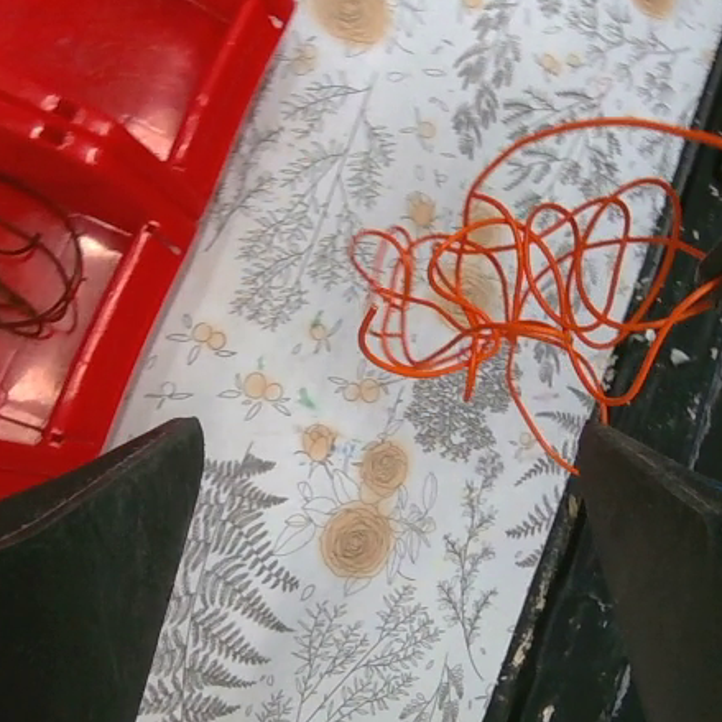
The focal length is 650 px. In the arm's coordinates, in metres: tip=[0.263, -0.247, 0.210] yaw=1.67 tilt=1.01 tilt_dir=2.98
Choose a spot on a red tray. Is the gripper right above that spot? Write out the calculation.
Red tray: at (86, 81)
Going straight down, the gripper lands at: (253, 424)
Gap right in the picture ≈ -0.084 m
Gap up in the picture ≈ 0.160 m
Picture right, in the arm's axes = (cos(yaw), sin(yaw)) = (cos(1.67), sin(1.67)) = (-0.099, 0.995)
Picture up, in the arm's axes = (-sin(yaw), cos(yaw)) = (-0.995, -0.099)
Move = gap right · picture right + gap up · picture up = -0.084 · (-0.099, 0.995) + 0.160 · (-0.995, -0.099) = (-0.151, -0.099) m
Goal = tip + move = (0.263, -0.247) + (-0.151, -0.099) = (0.112, -0.346) m
Length of the move = √((-0.151)² + (-0.099)²) = 0.181 m
Lined up (within 0.02 m)? 0.181 ≥ 0.02, so no
